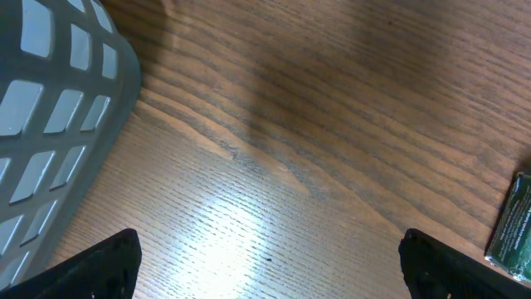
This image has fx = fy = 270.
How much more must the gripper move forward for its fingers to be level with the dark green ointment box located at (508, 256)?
Something like 53 mm.
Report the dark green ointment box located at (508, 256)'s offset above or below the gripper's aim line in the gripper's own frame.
Move the gripper 64 mm down.
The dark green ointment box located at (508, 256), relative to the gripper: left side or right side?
The dark green ointment box located at (508, 256)? right.
